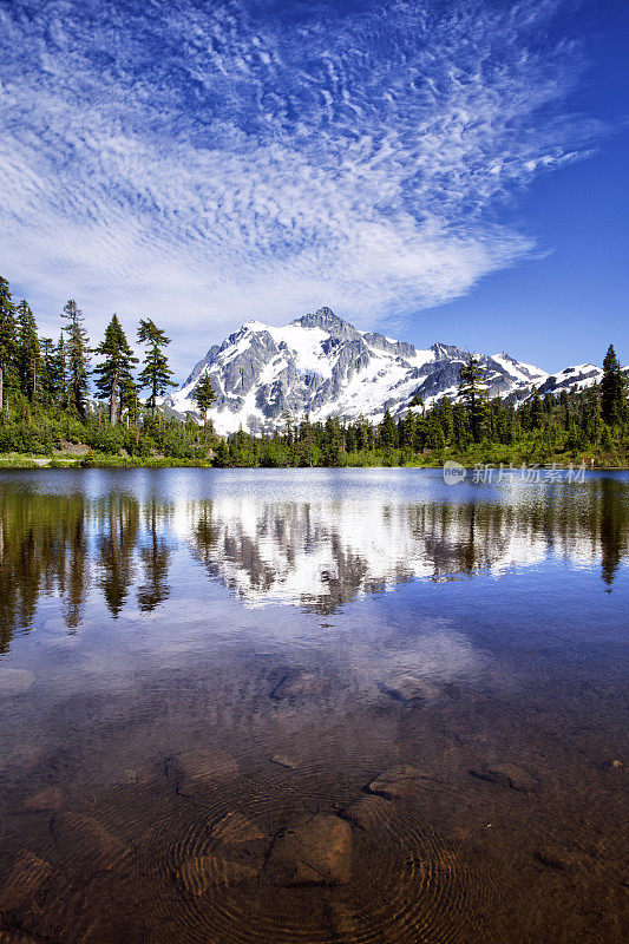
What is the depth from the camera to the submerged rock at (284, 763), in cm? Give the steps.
Opposite edges: (270, 757), (298, 765)
Physical size parallel to the image plane ≈ 30.1 cm
Size in pixels = √((298 - 270)² + (765 - 757)²) = 29 px
Focal length ≈ 510 px
Distance from the camera = focal length × physical size / size in pixels = 510 × 30.1 / 29 = 529.3 cm
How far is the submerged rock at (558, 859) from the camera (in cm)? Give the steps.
Opposite edges: (534, 854), (577, 864)
Physical size parallel to the image plane ≈ 36.0 cm
Size in pixels = √((577 - 534)² + (864 - 854)²) = 44 px
Distance from the camera = focal length × physical size / size in pixels = 510 × 36.0 / 44 = 417.3 cm
